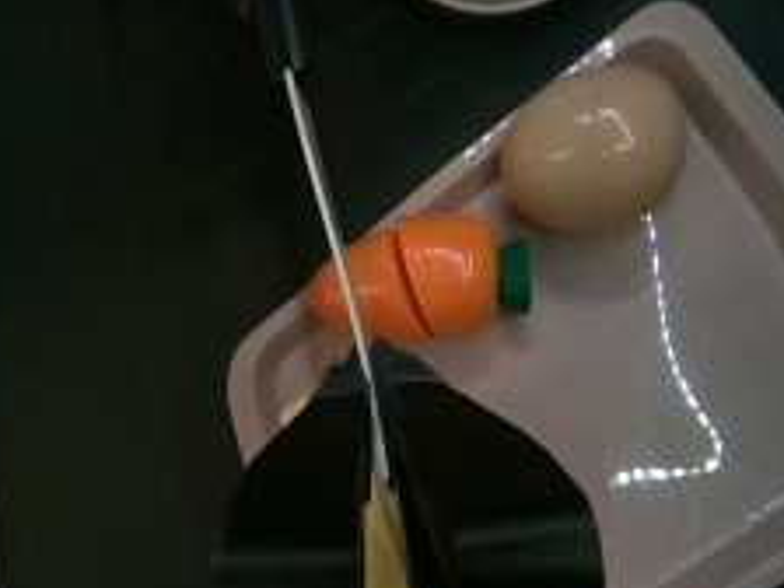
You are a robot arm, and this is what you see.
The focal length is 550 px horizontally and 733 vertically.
**Compared to the carrot at (x=421, y=278), does the egg at (x=600, y=148) lie to the left or the right in this wrist-camera image?**
right

**Does the egg at (x=600, y=148) exceed the width that fits between gripper fingers opened to 3 cm? (yes/no)**
yes

**Which direction in the image, down or up, should the carrot at (x=421, y=278) be moved toward the egg at (x=600, y=148)?**
up

